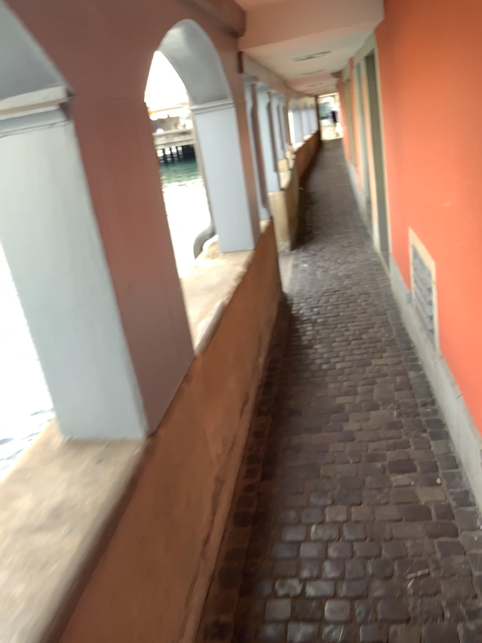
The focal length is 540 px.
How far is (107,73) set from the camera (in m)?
1.48

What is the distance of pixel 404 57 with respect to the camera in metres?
2.67

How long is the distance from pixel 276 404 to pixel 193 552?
139cm

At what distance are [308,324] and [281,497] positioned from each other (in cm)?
208

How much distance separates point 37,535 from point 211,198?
9.36ft

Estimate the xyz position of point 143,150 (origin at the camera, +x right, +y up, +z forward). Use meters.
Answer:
(-0.29, 0.49, 1.63)

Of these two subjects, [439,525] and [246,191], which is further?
[246,191]

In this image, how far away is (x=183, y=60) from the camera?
2865mm

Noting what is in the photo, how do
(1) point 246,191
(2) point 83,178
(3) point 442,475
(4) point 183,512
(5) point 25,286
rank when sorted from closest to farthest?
(2) point 83,178, (5) point 25,286, (4) point 183,512, (3) point 442,475, (1) point 246,191

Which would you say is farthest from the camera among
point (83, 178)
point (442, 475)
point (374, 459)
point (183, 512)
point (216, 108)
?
point (216, 108)

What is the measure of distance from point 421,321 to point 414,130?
0.98 m

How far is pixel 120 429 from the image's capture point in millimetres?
1590

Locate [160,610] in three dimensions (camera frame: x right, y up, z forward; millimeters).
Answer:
(-218, -815, 1486)

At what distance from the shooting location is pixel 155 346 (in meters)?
1.71

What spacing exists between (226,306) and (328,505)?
3.51 ft

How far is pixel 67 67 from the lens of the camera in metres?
1.26

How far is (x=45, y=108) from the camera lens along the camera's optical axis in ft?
4.23

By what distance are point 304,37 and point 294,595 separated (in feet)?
10.8

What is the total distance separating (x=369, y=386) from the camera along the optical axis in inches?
123

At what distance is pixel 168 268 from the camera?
6.25 feet

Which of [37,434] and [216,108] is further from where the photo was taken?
[216,108]

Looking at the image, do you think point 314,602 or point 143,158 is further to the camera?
point 314,602

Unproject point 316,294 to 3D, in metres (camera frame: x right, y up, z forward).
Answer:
(0.69, 0.19, 4.85)
